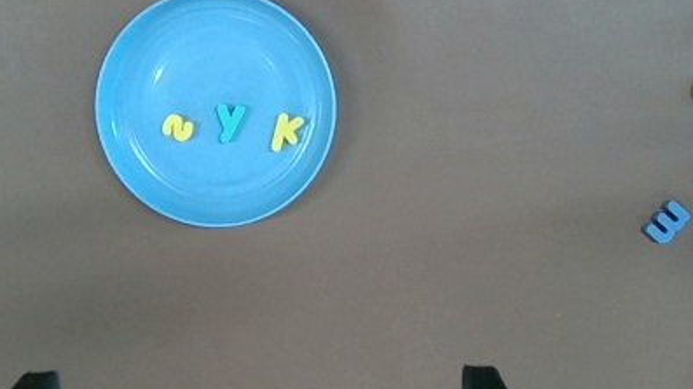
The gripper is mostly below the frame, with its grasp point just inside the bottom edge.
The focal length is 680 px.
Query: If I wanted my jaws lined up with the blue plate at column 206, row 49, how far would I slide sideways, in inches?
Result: Left 3.0 inches
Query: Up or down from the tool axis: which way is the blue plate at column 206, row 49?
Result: Up
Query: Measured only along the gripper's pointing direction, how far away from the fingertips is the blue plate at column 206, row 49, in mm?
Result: 418 millimeters
